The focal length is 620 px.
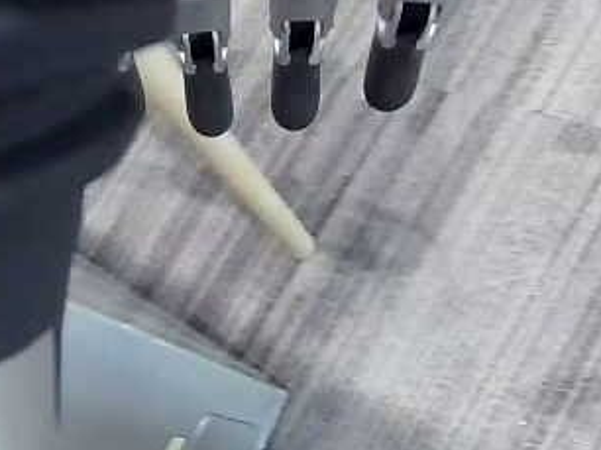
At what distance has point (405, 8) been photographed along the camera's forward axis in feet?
0.476

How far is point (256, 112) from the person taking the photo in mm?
624

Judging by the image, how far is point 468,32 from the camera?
1.915 feet

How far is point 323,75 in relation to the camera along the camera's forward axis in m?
0.618

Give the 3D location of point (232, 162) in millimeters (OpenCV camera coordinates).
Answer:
(-46, -43, 417)

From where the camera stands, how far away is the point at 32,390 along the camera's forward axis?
0.070 metres

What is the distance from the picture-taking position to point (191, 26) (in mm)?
152

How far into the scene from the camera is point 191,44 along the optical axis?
15.9 cm

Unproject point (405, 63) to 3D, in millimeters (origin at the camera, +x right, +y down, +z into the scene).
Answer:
(26, -41, 165)

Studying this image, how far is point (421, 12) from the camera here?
5.77 inches

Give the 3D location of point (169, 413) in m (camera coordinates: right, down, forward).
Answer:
(-0.071, 0.104, 0.332)

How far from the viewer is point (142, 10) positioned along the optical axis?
58 millimetres
